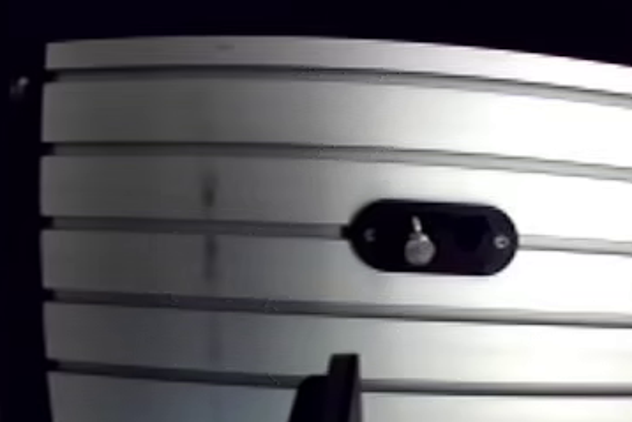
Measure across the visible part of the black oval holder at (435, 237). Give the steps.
Actual span ≈ 4.4 cm
Opposite edges: (428, 272), (431, 201)
Span in pixels = √((431 - 428)² + (272 - 201)²) = 71 px
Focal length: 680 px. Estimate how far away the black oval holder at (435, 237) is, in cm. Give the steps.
Depth = focal length · actual span / span in pixels = 680 · 4.4 / 71 = 42.1 cm
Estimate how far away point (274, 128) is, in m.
0.413
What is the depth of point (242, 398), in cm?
44.0
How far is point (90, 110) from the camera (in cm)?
40.1
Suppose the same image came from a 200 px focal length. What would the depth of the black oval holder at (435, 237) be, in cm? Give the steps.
Depth = focal length · actual span / span in pixels = 200 · 4.4 / 71 = 12.4 cm
